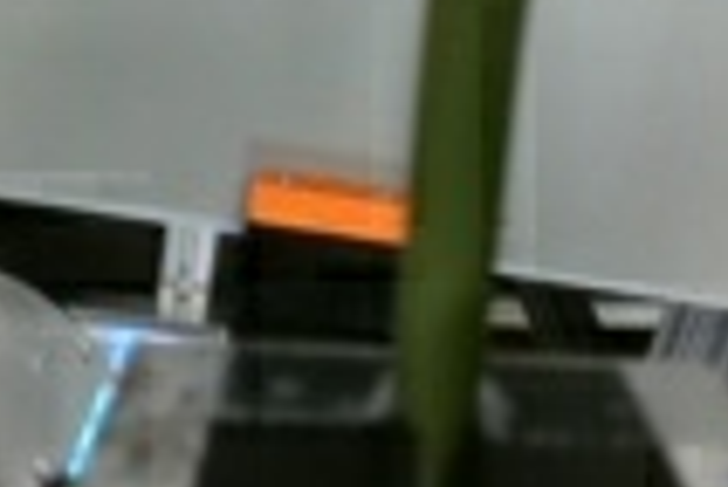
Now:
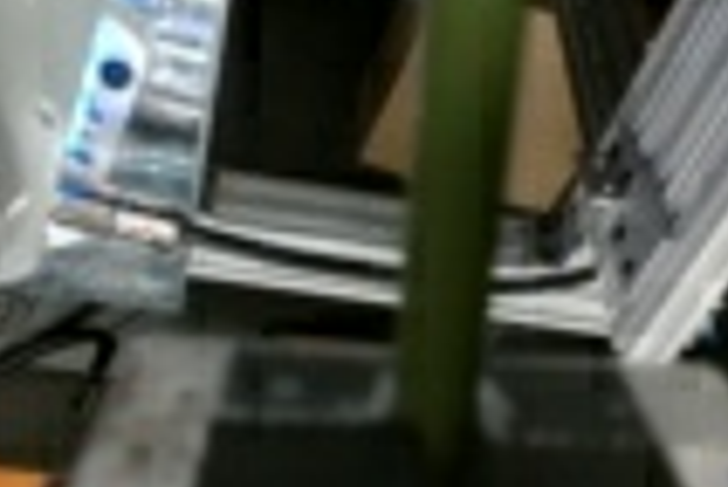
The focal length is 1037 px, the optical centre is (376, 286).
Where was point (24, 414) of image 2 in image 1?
out of view
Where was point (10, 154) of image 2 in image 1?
out of view
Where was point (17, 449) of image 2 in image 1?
out of view
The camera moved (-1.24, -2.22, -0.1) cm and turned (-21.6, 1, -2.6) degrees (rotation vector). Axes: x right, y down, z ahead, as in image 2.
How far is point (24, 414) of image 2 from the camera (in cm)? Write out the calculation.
Match in image 1: out of view, so can't triangulate
Depth ≈ 213.9 cm
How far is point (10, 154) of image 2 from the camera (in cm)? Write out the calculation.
Match in image 1: out of view, so can't triangulate
Depth ≈ 41.8 cm
